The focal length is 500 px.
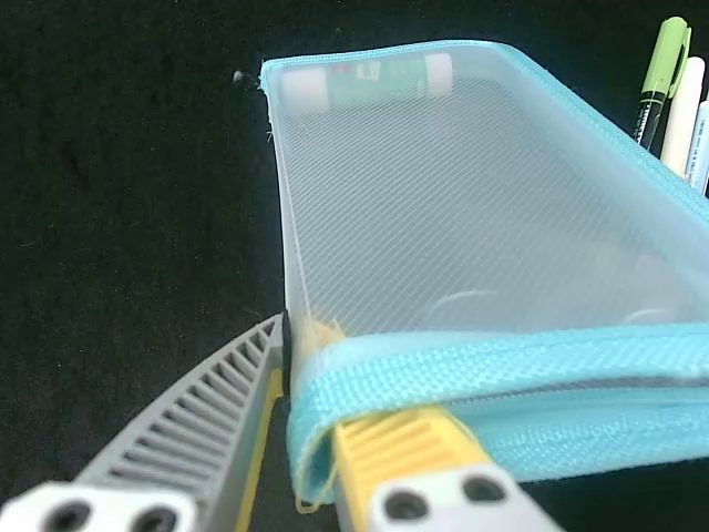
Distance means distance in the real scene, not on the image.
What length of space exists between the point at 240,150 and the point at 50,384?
0.542 feet

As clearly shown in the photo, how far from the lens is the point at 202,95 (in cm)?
28.1

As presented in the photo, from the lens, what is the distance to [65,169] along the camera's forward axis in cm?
28.3

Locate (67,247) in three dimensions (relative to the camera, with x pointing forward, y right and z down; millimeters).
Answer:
(281, -153, -7)

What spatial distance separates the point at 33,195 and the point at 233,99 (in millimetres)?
124

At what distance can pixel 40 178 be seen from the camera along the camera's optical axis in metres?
0.28

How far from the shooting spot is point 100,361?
277mm

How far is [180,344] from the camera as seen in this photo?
274mm

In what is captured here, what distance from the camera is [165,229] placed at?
27.9 cm

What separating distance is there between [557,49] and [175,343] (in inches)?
10.28

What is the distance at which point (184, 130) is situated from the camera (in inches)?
11.06

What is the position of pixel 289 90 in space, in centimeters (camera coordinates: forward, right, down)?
(25.4, -2.7, -8.5)

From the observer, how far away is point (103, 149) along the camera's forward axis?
0.28m

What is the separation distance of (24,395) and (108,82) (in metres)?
0.18

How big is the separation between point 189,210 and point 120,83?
0.270ft

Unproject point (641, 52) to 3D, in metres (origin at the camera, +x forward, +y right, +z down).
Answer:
(0.271, 0.161, -0.111)

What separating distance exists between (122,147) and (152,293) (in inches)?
3.26

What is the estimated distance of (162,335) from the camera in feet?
0.90
